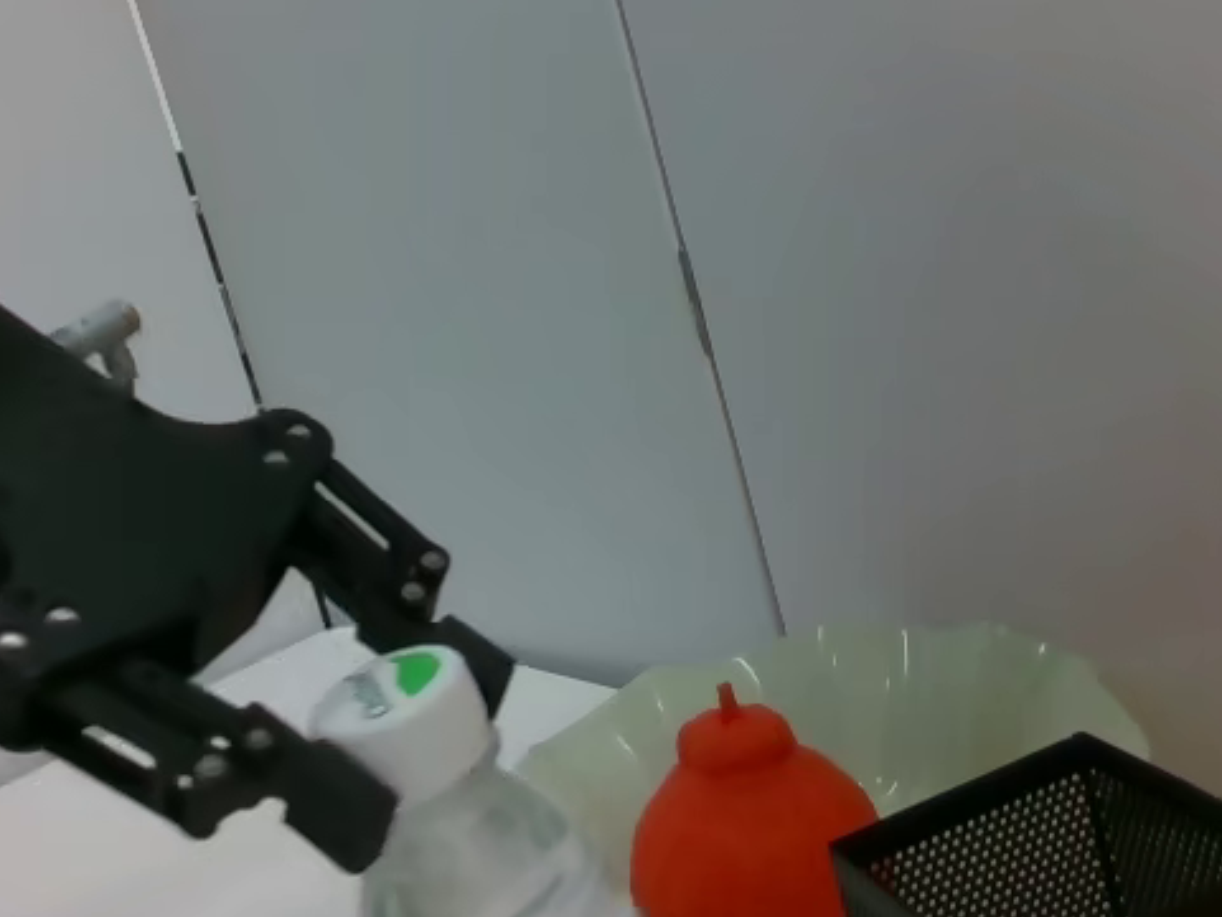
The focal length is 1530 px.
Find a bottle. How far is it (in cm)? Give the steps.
Position in the image: (481, 864)
Edges: (361, 902), (530, 788)
Size in the image = sqrt((530 - 361)^2 + (902 - 788)^2) = 204 px
Actual size ≈ 4.9 cm
Distance = focal length * actual size / size in the image = 1530 * 4.9 / 204 = 36.8 cm
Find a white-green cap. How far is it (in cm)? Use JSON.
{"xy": [407, 717], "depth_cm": 35.2}
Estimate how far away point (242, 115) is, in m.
0.887
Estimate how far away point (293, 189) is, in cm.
87.0
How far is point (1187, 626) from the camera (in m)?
0.509
